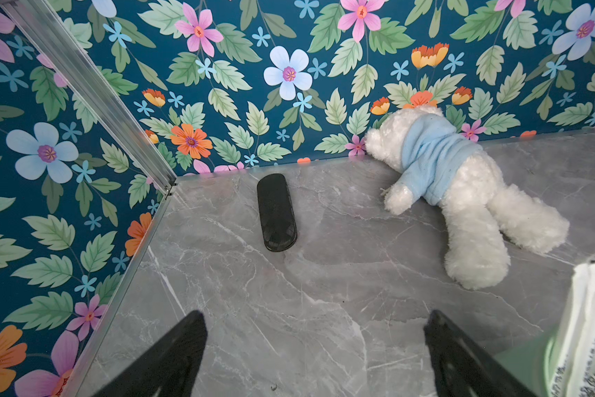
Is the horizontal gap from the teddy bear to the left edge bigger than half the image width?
Yes.
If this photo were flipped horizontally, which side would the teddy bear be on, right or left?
Left.
